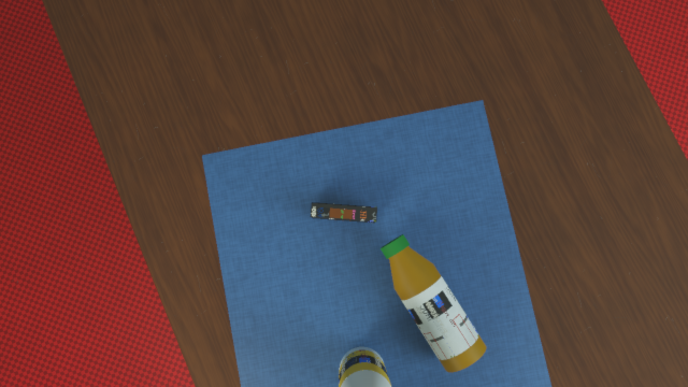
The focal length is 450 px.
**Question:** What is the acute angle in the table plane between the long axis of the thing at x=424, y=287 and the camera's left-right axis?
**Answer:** about 58 deg

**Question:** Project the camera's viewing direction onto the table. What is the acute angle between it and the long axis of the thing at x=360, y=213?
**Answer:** about 85 deg

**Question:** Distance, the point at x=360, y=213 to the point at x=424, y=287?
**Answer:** about 10.2 cm

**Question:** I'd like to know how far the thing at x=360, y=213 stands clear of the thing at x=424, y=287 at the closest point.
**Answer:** about 2.7 cm

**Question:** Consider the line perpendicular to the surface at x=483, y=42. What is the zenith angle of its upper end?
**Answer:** about 0 deg

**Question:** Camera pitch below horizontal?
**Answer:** about 84 deg

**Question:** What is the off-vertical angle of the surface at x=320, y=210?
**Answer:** about 90 deg

